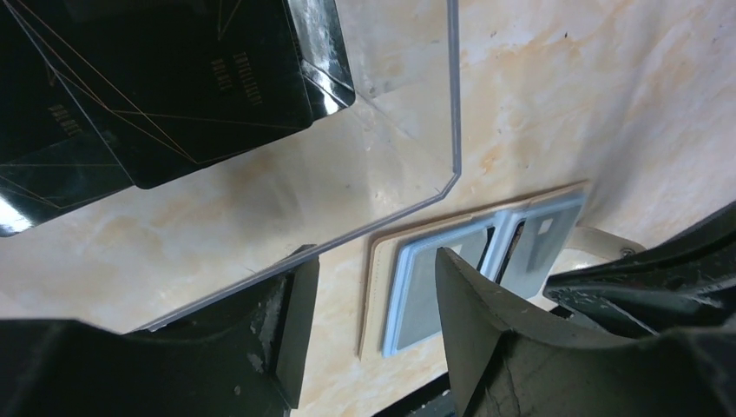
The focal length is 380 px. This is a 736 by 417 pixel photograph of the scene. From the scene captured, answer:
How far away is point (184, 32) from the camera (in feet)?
0.317

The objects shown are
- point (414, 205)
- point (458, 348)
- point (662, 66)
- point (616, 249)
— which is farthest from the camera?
point (616, 249)

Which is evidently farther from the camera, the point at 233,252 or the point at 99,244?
the point at 233,252

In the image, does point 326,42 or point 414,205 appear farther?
point 414,205

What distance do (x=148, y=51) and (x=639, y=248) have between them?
11.50 inches

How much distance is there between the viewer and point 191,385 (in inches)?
2.14

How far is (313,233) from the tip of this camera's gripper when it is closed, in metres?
0.031

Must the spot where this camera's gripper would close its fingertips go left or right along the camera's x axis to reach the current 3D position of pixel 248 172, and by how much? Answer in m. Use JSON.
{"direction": "left", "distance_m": 0.045}

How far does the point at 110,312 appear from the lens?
0.460ft

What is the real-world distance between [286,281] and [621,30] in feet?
0.622

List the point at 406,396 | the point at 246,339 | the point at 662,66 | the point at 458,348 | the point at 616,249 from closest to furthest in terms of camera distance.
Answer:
the point at 246,339
the point at 458,348
the point at 662,66
the point at 616,249
the point at 406,396

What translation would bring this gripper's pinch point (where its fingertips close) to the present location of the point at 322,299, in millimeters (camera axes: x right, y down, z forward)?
(-26, 27, 42)

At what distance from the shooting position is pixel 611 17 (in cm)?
16.8

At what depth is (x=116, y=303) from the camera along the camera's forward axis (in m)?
0.139

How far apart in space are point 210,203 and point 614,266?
0.221 m

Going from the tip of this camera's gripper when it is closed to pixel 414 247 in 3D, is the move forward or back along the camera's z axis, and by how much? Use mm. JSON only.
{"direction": "forward", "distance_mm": 37}

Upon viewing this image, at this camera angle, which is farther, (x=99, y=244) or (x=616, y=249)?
(x=616, y=249)

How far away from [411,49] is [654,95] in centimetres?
17.5

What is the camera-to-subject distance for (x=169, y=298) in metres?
0.149

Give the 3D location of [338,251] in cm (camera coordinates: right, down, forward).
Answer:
(-1.7, 2.0, 17.6)

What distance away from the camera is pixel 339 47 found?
0.122 m

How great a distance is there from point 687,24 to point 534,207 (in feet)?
0.399

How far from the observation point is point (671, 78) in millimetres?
216

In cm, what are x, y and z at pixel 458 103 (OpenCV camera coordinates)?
(3.6, -4.4, 15.7)

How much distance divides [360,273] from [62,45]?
0.143m

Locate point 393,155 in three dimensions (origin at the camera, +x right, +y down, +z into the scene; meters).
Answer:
(0.008, -0.022, 0.158)

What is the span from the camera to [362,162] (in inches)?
6.01
